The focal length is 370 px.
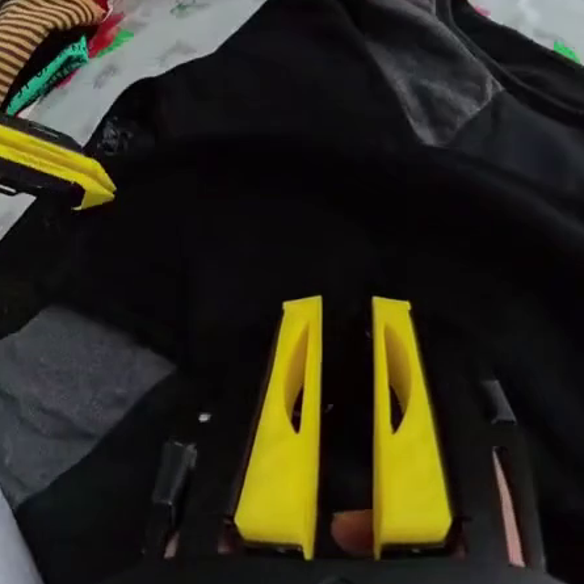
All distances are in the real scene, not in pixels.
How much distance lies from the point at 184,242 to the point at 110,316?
0.257 ft

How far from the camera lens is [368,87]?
0.222 metres

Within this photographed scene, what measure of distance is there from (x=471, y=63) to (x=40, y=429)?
407mm

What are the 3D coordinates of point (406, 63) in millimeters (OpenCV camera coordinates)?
(81, -170, 237)

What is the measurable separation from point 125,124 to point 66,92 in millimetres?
259

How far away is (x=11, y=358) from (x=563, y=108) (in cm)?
45.1

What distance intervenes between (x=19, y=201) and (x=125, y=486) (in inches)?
14.47

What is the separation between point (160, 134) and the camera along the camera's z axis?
28.1cm

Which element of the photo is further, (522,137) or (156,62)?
(156,62)

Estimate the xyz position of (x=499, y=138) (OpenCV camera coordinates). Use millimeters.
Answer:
(124, -96, 193)

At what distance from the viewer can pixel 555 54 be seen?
21.0 centimetres

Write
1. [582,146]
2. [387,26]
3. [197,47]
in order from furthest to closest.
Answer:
[197,47] > [387,26] > [582,146]

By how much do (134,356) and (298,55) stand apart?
0.805 ft

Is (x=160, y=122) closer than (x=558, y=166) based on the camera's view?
No

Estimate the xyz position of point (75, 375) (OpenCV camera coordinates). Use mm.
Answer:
(-152, 56, 232)

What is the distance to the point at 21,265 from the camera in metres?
0.298

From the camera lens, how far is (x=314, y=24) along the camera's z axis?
0.840ft

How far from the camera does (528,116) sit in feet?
0.629

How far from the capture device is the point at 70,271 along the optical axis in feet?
0.867

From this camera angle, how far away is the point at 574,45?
21.4 centimetres

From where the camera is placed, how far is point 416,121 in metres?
0.216

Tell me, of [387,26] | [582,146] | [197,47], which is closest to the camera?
[582,146]

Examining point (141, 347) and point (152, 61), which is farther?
point (152, 61)
